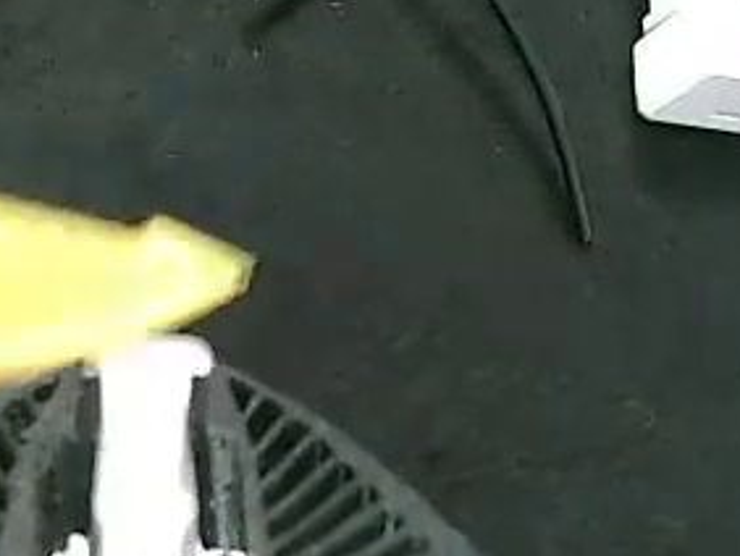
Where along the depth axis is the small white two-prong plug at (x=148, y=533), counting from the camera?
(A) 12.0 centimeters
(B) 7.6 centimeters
A
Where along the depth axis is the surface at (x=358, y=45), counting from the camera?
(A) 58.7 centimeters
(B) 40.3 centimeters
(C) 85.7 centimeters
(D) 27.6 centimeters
D
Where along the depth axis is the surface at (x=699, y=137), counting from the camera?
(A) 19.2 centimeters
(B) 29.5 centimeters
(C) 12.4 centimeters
B
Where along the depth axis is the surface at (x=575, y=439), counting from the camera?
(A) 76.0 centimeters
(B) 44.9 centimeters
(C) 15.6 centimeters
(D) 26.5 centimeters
D
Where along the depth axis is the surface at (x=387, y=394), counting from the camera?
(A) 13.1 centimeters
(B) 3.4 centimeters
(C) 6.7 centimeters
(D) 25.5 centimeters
D
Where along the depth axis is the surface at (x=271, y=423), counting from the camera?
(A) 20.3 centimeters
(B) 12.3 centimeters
B
